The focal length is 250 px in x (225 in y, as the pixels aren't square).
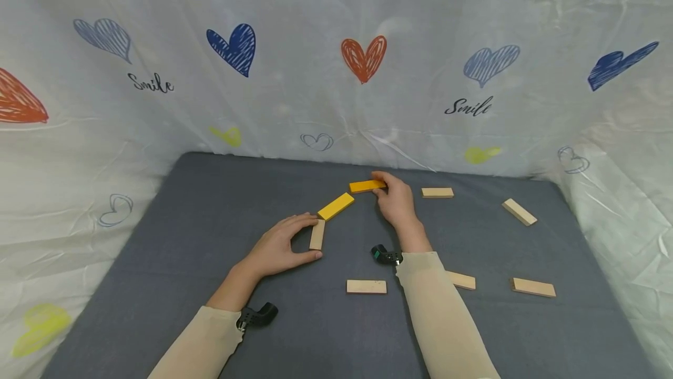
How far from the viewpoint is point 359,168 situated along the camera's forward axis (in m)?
0.688

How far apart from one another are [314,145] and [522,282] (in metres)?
0.543

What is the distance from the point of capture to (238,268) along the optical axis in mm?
455

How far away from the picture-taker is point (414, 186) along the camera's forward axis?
614 millimetres

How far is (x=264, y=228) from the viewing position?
0.554 meters

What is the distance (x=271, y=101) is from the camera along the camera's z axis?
495mm

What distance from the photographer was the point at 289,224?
504 mm

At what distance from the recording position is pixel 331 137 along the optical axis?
23.00 inches

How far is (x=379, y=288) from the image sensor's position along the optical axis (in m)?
0.470

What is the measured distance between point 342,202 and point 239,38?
0.385 m

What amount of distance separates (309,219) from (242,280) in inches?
6.96

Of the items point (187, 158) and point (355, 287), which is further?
point (187, 158)

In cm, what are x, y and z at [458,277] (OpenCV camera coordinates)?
(23.0, 19.0, 48.2)

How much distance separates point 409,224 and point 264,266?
0.290m

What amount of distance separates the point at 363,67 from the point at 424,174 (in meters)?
0.355

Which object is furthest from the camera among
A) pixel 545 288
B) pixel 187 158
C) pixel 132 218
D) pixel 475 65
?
pixel 187 158

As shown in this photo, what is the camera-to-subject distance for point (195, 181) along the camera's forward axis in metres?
0.620

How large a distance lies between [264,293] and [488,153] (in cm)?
58.8

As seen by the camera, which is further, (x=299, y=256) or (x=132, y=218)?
(x=132, y=218)

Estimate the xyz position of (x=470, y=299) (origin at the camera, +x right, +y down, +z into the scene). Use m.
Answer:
(0.250, 0.233, 0.477)

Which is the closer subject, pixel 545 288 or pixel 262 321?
pixel 262 321

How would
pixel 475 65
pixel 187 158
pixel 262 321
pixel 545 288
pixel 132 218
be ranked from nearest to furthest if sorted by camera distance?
pixel 475 65 → pixel 262 321 → pixel 545 288 → pixel 132 218 → pixel 187 158

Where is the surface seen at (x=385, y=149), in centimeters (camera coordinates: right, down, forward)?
(11.2, -10.6, 60.6)
